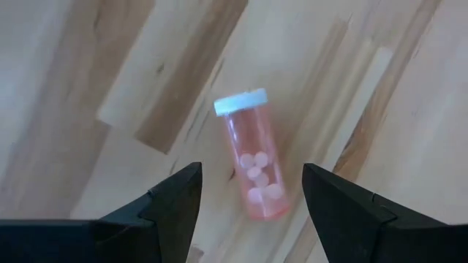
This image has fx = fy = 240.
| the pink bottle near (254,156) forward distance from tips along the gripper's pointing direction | 23 millimeters |
